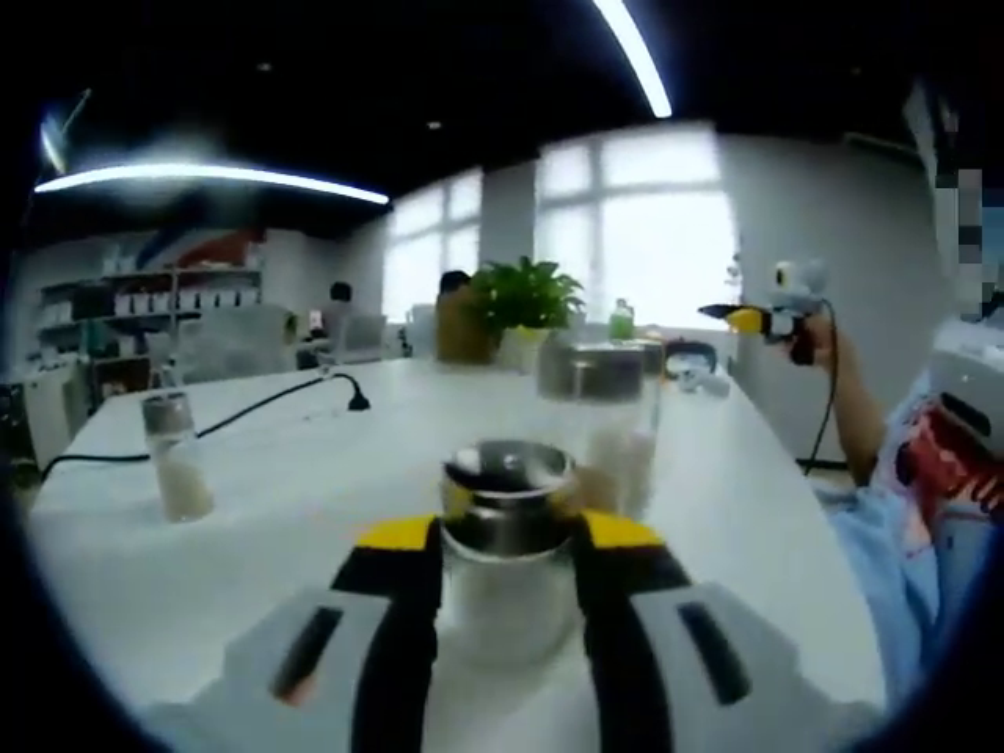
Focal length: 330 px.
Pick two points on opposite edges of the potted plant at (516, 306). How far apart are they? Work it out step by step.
Physical size ≈ 30.9 cm
Edge pixels: (492, 336), (552, 262)
Size in the image = √((552 - 492)² + (336 - 262)²) = 95 px
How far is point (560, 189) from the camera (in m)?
2.61
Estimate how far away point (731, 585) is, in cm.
11.8
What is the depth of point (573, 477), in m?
0.09
